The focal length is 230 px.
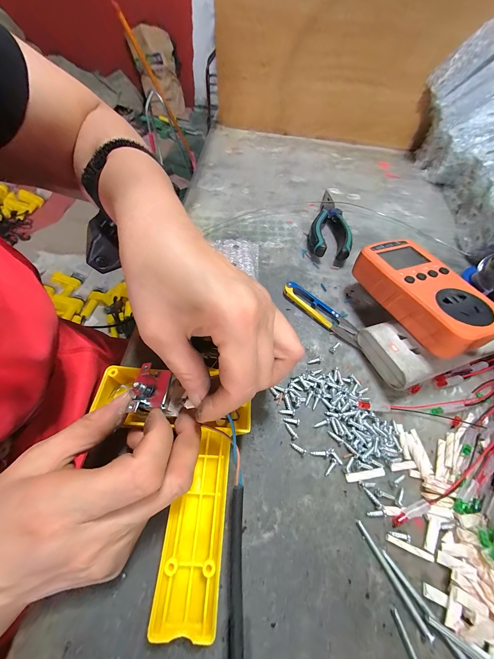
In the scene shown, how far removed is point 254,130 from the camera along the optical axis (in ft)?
1.553

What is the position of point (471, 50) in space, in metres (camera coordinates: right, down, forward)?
(0.351, -0.438, 0.365)

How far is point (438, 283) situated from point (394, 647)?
0.256 m

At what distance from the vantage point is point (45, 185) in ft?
0.738

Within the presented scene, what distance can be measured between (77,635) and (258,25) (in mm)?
698

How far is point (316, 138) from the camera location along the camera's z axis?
19.77 inches

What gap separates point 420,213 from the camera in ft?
1.245

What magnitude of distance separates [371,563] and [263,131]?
2.126ft

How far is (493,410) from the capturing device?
21.1 cm

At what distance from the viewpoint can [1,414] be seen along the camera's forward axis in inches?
6.45

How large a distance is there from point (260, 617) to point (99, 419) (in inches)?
6.05

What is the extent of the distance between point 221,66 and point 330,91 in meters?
0.200

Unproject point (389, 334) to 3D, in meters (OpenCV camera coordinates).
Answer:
(0.134, 0.004, 0.221)

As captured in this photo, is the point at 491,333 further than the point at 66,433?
Yes

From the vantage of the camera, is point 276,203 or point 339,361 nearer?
point 339,361

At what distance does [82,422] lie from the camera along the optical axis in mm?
145

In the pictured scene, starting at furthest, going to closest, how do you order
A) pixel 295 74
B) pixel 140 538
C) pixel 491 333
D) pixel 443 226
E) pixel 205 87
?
pixel 205 87 > pixel 295 74 > pixel 443 226 > pixel 491 333 > pixel 140 538

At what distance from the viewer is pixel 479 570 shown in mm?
150

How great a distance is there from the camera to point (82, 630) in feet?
0.433

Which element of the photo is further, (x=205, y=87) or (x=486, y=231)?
(x=205, y=87)

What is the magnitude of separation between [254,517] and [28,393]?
196mm

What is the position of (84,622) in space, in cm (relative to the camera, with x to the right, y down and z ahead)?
(-9.2, 16.6, 13.3)

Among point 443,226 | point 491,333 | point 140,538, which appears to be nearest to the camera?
point 140,538
